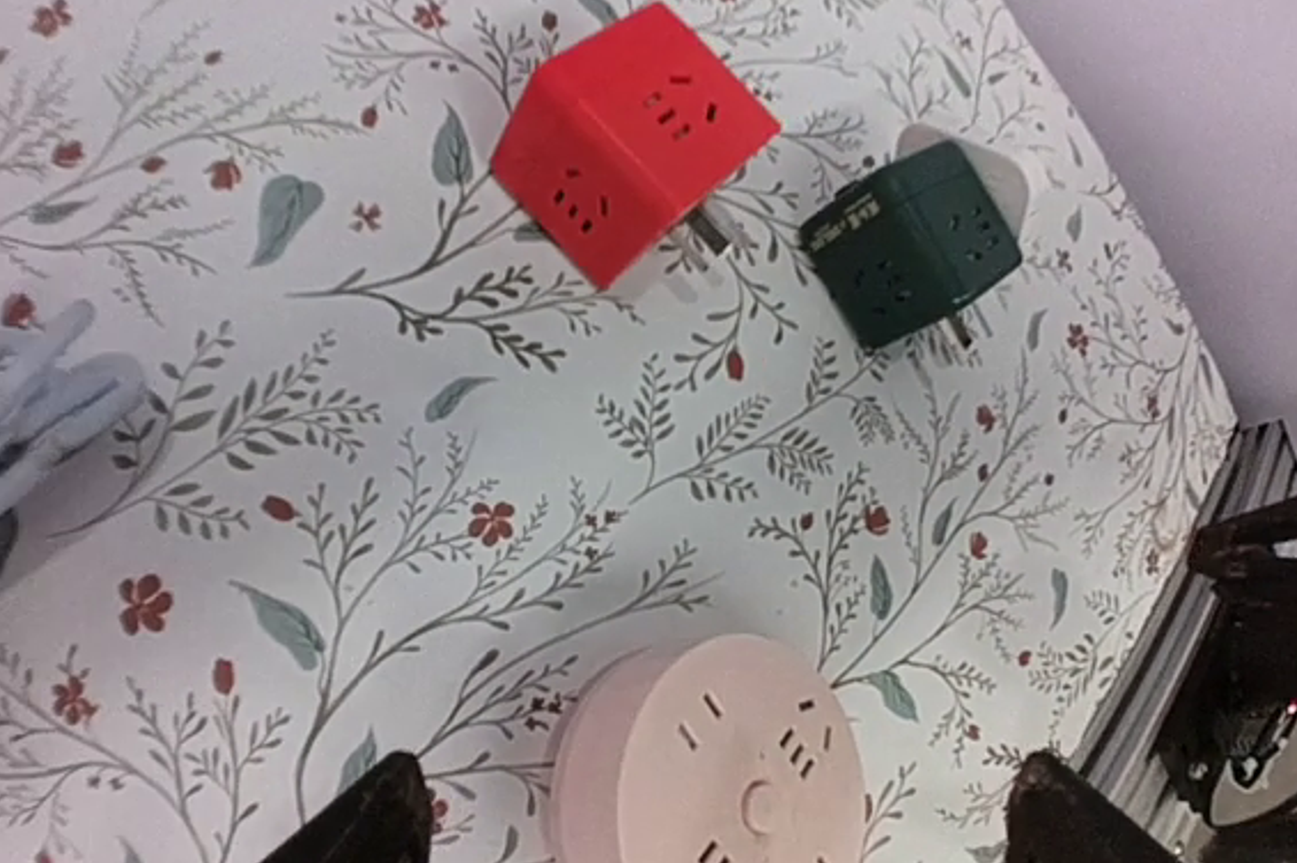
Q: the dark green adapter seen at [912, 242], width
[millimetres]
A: ~71 mm
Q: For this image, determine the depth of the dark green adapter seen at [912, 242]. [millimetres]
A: ~262 mm
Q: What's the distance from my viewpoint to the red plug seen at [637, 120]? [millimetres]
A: ~208 mm
